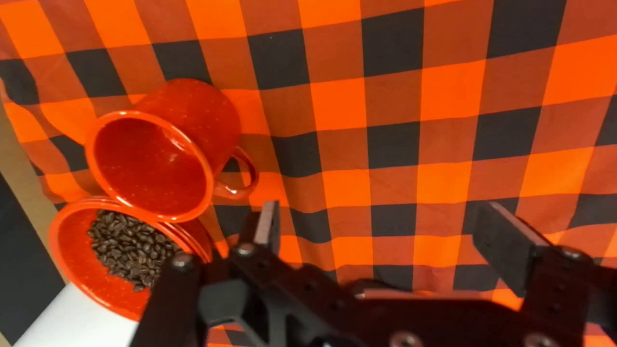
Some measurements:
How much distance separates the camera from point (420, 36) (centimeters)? 23.7 centimeters
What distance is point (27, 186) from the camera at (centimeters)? 39.9 centimeters
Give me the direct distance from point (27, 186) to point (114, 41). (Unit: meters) 0.236 meters
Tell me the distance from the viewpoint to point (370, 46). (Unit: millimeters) 245 millimeters
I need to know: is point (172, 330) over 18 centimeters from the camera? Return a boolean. False
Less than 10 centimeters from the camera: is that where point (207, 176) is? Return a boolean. False
